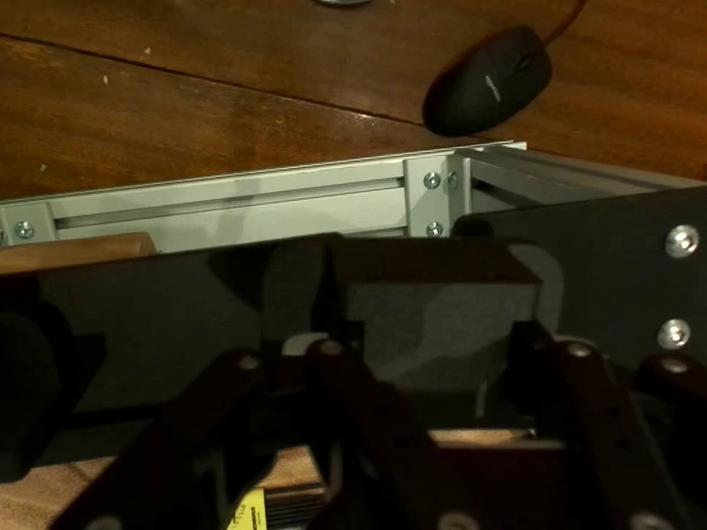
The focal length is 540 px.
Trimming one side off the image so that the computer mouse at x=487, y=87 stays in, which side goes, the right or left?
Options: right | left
left
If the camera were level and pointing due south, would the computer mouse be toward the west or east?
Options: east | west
west
